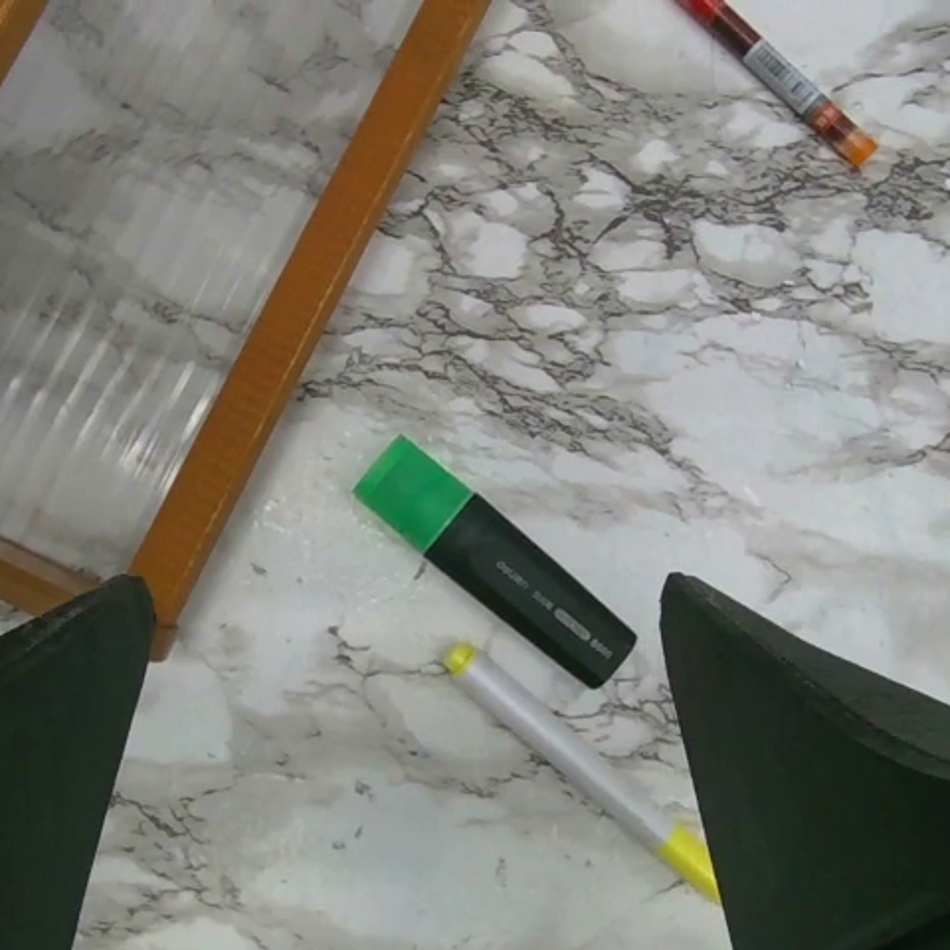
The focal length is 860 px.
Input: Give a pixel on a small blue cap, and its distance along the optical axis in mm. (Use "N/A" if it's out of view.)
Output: N/A
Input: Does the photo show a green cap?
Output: yes
